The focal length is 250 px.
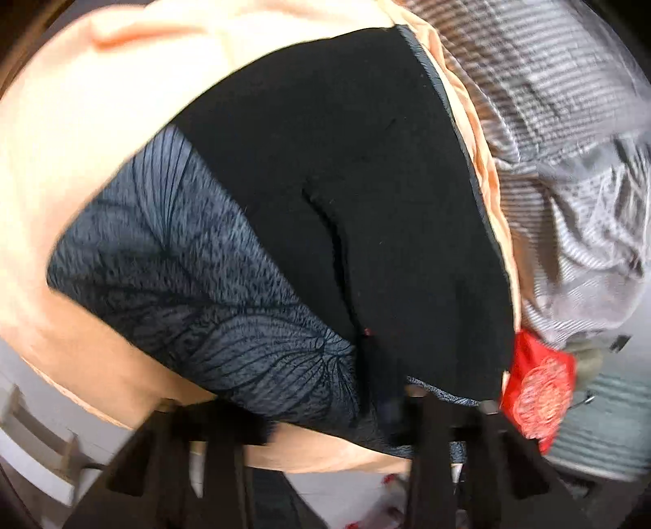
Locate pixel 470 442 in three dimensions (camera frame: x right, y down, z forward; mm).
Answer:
(51, 57, 61)

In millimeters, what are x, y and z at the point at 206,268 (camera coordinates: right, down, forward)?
(-36, -2, 72)

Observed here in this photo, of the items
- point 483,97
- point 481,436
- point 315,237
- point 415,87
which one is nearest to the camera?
point 481,436

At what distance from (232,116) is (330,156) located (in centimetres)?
4.6

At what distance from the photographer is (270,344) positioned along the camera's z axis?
80 mm

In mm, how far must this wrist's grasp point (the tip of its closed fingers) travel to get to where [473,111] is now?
366

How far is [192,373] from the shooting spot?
67 millimetres

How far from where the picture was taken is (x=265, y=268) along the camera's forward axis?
8.1 centimetres

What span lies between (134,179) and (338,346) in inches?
3.78

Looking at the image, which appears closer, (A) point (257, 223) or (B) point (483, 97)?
(A) point (257, 223)

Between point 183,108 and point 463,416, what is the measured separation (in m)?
0.149

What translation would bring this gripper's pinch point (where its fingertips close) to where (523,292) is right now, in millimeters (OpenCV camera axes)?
(543, 8, 391)

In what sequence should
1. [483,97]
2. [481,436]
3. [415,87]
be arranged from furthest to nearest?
[483,97] → [415,87] → [481,436]

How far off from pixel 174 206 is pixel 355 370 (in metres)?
0.094

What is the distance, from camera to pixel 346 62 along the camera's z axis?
0.108 meters

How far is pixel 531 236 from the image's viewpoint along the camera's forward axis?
38.9 centimetres

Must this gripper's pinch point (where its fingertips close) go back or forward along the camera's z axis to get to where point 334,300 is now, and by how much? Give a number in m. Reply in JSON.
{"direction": "back", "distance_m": 0.030}

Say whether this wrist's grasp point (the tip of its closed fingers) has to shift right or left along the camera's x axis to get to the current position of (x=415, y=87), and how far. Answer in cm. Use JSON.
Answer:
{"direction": "right", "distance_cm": 8.0}

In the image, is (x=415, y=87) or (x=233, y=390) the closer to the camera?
(x=233, y=390)

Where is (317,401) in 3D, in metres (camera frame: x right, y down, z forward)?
(-0.002, 0.049, 0.091)

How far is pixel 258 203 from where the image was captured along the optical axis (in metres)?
0.083

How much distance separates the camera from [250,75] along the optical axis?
0.254 feet

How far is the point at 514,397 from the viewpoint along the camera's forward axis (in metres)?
0.581

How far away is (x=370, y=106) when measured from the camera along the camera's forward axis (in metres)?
0.119

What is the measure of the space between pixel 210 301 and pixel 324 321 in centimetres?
4.4

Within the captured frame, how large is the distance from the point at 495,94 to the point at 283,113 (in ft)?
1.122

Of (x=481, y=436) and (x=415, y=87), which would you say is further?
(x=415, y=87)
